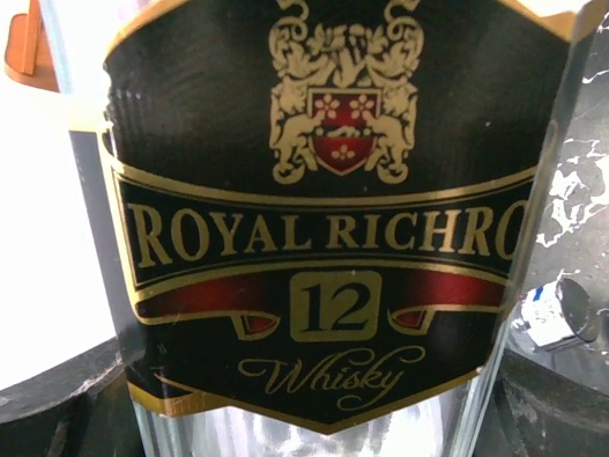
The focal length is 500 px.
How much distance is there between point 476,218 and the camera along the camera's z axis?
0.202 ft

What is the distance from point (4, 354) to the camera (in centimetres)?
55.8

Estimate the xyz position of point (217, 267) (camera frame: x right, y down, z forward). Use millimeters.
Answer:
(-11, 5, 62)

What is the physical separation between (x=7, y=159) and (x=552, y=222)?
0.557 m

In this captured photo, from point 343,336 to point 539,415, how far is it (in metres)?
0.032

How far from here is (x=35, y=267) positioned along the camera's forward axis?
1.890ft

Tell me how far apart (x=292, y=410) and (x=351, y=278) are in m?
0.024

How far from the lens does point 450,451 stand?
0.082 meters

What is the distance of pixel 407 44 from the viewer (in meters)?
0.053

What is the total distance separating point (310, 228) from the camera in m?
0.061

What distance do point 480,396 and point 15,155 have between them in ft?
2.022

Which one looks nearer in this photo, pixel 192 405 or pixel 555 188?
pixel 192 405

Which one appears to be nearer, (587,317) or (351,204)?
(351,204)

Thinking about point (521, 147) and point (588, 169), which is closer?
point (521, 147)

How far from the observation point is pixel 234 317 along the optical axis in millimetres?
66

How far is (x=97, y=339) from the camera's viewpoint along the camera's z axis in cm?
60.6

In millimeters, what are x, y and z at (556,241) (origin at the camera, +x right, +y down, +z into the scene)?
(154, 8, 300)
